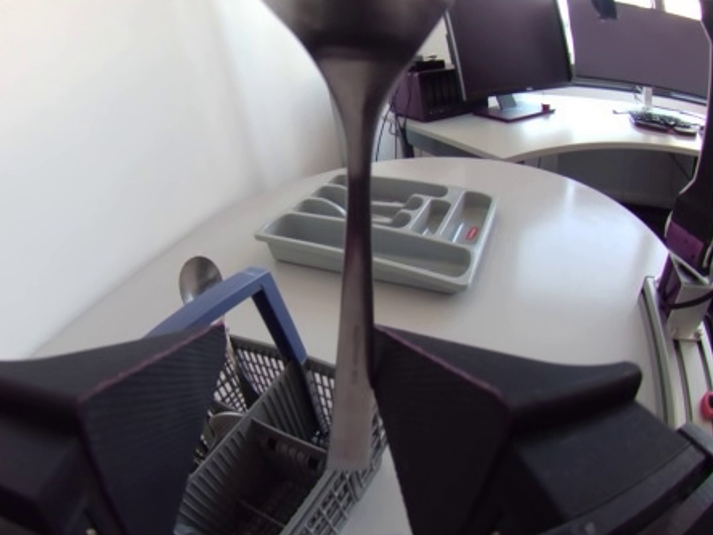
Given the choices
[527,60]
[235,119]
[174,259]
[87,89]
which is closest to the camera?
[87,89]

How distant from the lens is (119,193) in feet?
1.984

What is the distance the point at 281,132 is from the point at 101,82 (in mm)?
606

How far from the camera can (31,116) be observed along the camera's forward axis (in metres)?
0.399

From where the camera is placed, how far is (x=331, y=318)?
19.03 inches

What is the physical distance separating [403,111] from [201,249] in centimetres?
103.3

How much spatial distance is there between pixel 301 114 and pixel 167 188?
0.589m

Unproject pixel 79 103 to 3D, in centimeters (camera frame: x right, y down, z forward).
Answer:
(-50.6, -30.2, 48.1)

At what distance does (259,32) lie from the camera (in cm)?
88.8

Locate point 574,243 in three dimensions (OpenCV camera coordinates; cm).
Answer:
(37.3, -3.2, 53.9)

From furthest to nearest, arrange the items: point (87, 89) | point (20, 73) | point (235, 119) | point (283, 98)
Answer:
point (283, 98), point (235, 119), point (87, 89), point (20, 73)

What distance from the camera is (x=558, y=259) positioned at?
513 millimetres

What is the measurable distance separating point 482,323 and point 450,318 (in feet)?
0.139

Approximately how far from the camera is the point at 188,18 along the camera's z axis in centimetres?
66.0

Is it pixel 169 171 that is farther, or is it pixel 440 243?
pixel 169 171

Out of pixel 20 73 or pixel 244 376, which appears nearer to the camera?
pixel 244 376

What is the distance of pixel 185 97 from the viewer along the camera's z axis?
71.1cm

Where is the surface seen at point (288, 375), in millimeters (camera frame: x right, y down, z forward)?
(-50, 82, 265)

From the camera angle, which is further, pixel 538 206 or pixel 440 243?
pixel 538 206

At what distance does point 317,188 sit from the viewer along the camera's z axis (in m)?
0.723

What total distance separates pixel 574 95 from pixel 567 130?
800 mm

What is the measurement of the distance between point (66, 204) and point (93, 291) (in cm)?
18.3

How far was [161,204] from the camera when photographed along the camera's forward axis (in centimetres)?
70.5
